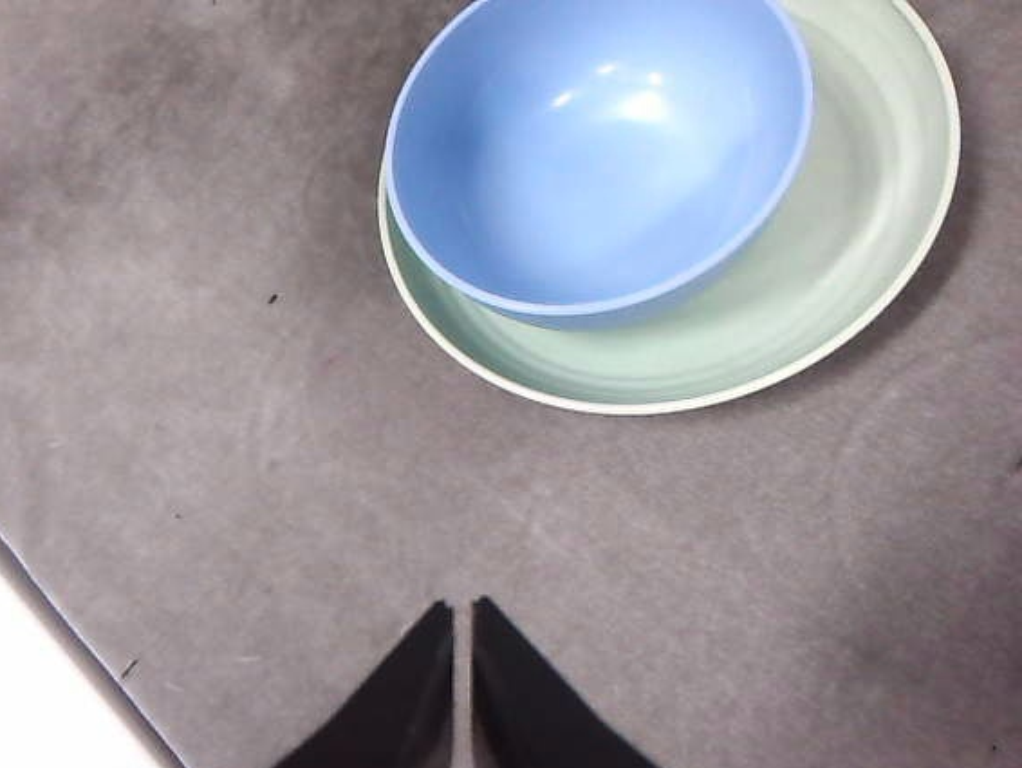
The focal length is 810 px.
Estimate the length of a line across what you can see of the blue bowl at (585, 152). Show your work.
Actual size: about 13.1 cm
Opposite edges: (385, 163), (799, 163)
Size in the image = 799 - 385 = 414 px
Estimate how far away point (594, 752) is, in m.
0.079
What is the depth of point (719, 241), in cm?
28.0
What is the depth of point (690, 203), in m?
0.295
